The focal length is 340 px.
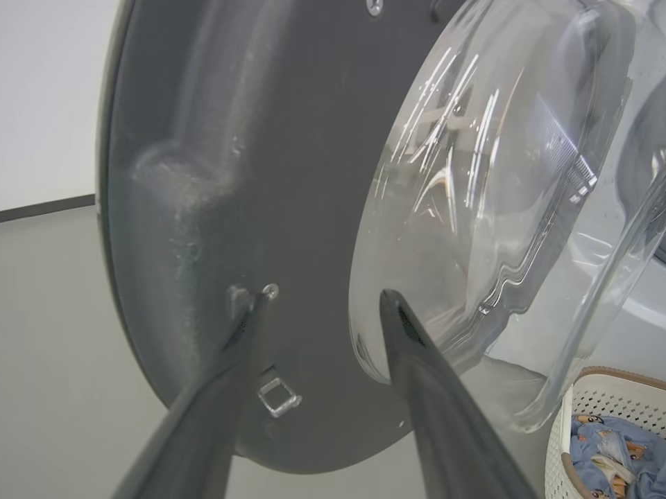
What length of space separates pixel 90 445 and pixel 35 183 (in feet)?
3.304

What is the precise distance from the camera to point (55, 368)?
2.228 ft

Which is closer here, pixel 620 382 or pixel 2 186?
pixel 620 382

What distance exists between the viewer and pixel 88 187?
118.8 centimetres

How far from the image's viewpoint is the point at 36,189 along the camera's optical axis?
1148mm

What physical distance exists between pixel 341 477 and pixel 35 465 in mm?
486

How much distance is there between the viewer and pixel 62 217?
1167 mm

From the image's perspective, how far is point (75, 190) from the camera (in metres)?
1.182

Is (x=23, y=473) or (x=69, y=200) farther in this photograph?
(x=69, y=200)

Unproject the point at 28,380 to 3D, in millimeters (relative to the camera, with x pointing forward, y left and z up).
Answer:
(655, 596, -257)

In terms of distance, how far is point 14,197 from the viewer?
1145 mm

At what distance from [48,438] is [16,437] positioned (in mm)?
59

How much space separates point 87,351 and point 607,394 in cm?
93.6

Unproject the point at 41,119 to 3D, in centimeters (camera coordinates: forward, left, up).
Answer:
(101.8, 90.1, 40.2)

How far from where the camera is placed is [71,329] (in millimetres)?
763

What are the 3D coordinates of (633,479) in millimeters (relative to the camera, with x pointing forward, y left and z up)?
(436, -396, -304)

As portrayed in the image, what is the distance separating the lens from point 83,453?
545mm

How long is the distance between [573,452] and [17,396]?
92.8cm

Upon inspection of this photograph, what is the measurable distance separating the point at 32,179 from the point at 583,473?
1.592m

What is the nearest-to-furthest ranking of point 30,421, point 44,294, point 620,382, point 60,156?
point 620,382 → point 30,421 → point 44,294 → point 60,156

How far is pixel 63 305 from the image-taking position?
0.821 m

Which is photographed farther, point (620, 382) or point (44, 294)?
point (44, 294)

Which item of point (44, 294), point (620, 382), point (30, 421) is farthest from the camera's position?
point (44, 294)
